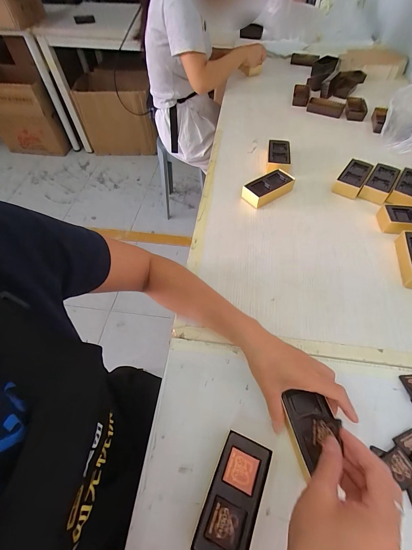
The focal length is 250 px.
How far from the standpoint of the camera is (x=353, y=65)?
1.071 m

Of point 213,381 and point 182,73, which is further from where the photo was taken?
point 182,73

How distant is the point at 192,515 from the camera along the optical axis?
0.284 metres

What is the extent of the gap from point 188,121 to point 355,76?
699 mm

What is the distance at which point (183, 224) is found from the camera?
172.3 cm

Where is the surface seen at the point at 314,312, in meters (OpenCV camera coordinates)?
(0.186, 0.064, 0.430)

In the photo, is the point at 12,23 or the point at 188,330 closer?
the point at 188,330

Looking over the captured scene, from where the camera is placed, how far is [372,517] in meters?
0.192

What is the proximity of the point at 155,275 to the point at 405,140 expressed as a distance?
743mm

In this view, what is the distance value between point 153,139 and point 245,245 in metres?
1.934

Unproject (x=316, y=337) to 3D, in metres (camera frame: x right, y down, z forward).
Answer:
(0.176, 0.100, 0.399)

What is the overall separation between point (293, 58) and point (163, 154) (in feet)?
2.467

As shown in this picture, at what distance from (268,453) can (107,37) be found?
2.400 meters

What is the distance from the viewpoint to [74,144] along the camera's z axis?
7.485ft

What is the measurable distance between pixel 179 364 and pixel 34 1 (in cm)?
249.4

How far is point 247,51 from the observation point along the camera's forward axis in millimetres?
1003

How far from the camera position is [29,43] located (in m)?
1.762

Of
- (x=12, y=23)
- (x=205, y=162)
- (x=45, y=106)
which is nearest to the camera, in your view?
(x=205, y=162)

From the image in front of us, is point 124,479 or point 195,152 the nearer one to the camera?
point 124,479

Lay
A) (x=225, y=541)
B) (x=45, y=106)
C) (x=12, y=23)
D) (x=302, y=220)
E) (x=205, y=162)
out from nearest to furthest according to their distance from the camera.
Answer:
(x=225, y=541) < (x=302, y=220) < (x=205, y=162) < (x=12, y=23) < (x=45, y=106)

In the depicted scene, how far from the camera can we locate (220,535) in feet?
0.827

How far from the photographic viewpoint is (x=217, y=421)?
336 millimetres

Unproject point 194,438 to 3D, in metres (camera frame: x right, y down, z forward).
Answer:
(-0.015, 0.212, 0.325)
